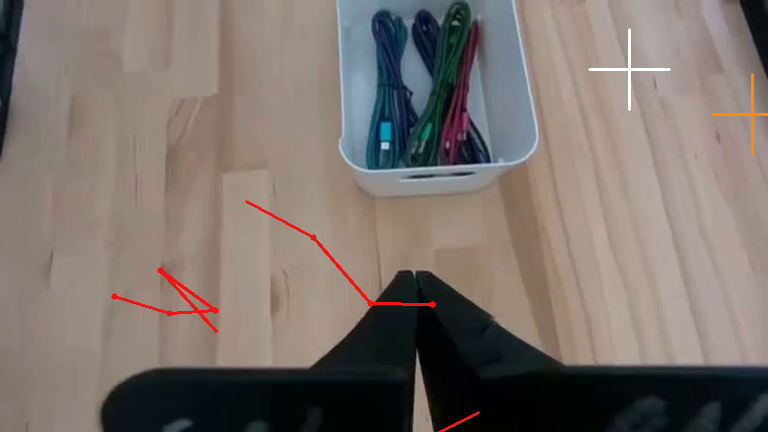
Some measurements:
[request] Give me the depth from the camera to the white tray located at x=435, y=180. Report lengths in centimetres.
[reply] around 30.4 cm
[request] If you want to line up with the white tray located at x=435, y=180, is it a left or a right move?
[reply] right
